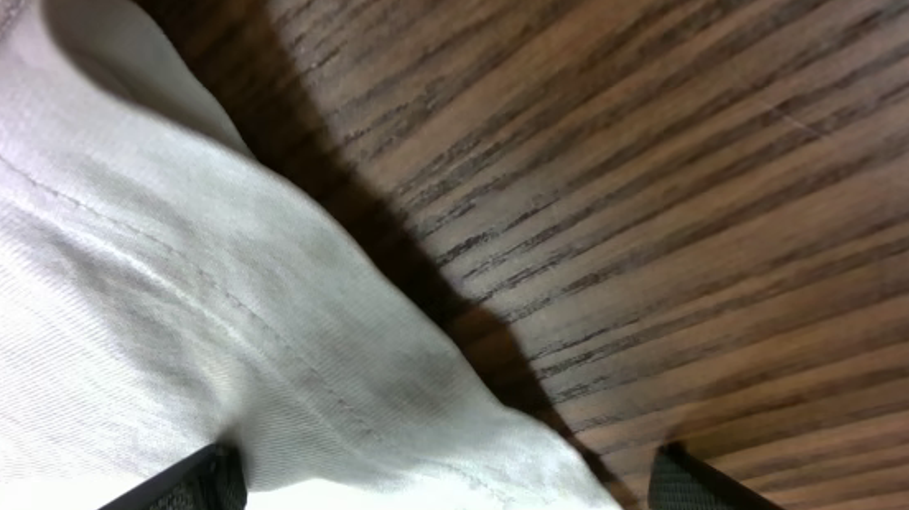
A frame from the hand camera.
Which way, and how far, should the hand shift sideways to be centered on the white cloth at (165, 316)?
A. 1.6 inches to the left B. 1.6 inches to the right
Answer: A. 1.6 inches to the left
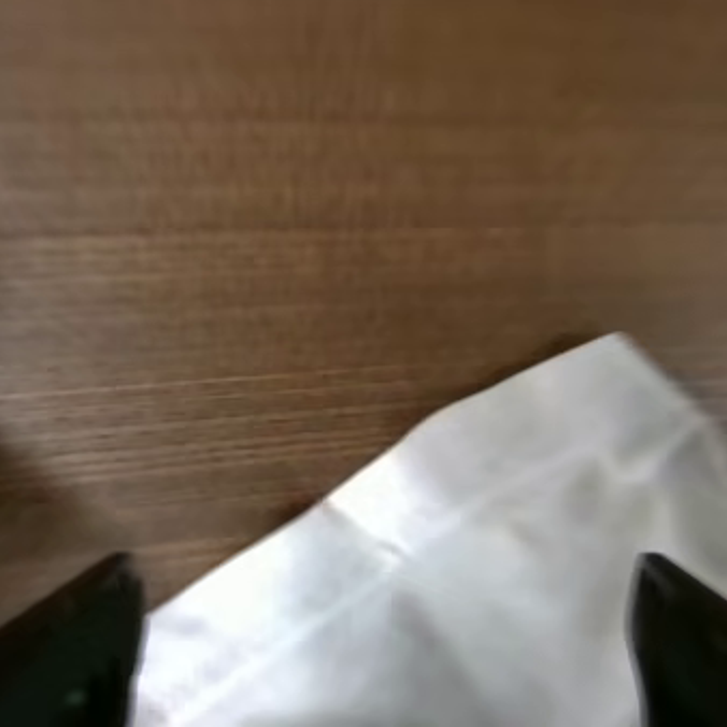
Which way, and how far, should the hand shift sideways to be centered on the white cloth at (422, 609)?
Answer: 0.3 inches to the right
